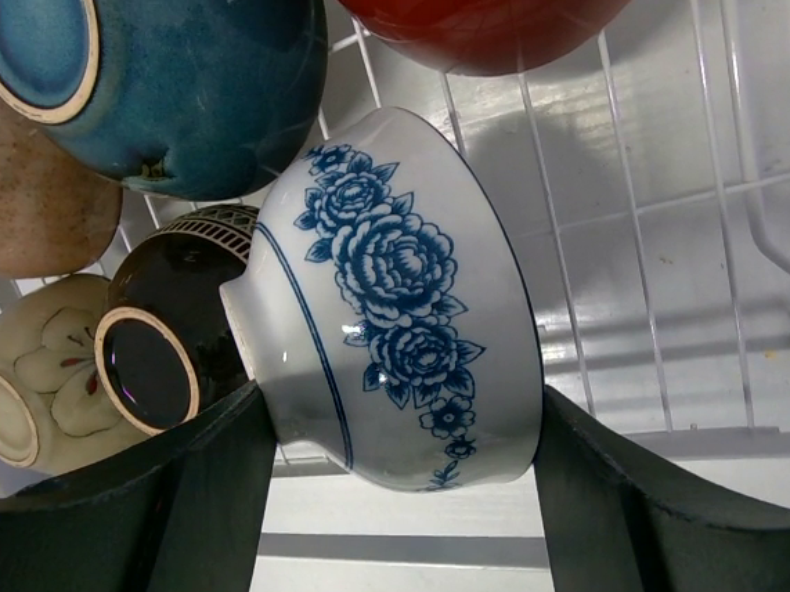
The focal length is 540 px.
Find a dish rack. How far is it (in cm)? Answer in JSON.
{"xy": [639, 199], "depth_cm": 21.5}
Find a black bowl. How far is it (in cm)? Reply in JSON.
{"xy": [172, 339], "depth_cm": 19.0}
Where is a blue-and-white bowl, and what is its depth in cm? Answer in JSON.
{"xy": [392, 311], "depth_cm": 11.8}
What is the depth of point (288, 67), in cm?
18.3
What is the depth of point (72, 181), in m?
0.237
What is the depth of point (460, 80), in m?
0.226
